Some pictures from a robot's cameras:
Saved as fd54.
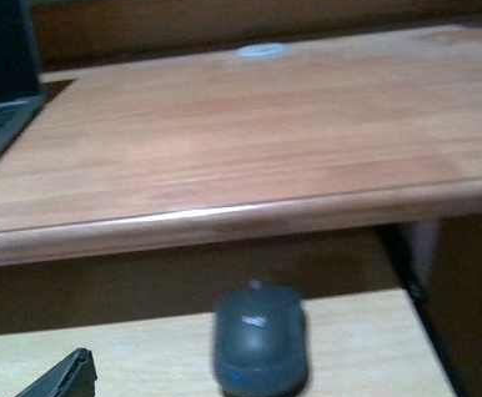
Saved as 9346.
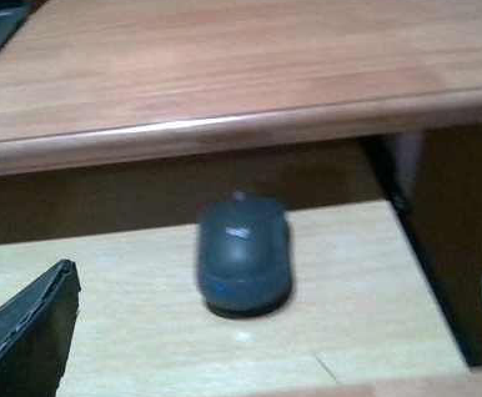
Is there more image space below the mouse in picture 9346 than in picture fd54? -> yes
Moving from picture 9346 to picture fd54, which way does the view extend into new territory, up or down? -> up
